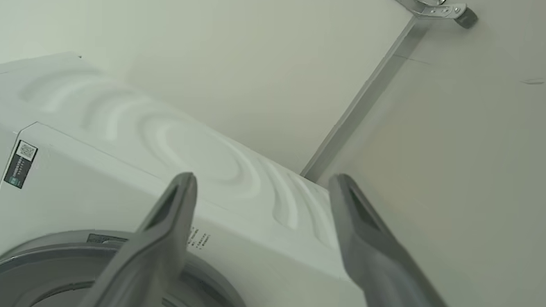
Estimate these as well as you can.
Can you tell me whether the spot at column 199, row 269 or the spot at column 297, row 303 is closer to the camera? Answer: spot at column 199, row 269
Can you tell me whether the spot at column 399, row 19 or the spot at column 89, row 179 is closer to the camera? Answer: spot at column 89, row 179
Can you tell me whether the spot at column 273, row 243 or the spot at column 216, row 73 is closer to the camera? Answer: spot at column 273, row 243
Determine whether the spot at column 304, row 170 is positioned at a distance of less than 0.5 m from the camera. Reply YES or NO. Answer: NO
